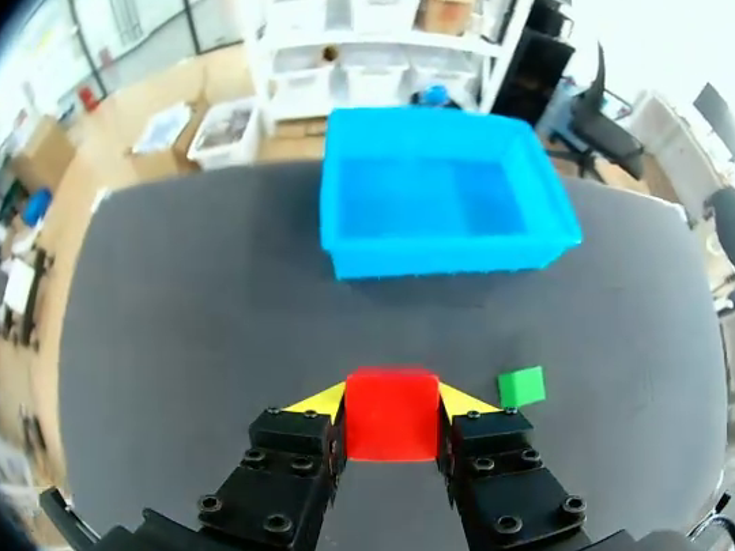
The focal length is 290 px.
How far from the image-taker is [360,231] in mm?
283

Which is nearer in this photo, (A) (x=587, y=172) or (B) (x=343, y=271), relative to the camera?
(B) (x=343, y=271)

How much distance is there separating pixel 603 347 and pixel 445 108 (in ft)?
4.08

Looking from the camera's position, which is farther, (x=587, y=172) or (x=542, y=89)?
(x=587, y=172)

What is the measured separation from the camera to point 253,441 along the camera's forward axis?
73mm

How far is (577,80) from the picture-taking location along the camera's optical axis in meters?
1.19

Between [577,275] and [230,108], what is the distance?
64.57 inches

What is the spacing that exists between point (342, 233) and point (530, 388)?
22.6 cm

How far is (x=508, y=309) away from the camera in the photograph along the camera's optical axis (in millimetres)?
256

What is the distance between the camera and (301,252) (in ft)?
0.90

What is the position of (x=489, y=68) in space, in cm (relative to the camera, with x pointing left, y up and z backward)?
(-58.4, 104.8, -106.9)

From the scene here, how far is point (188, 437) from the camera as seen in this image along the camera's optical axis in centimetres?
19.5

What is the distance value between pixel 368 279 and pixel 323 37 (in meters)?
1.14

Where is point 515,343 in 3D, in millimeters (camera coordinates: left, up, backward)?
(-140, -65, -242)

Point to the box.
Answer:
(441,253)

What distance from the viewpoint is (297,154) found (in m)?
1.33

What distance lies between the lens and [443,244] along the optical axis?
20.4cm

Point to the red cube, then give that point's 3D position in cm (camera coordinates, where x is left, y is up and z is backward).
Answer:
(391, 419), at (-0.8, -5.1, -9.3)
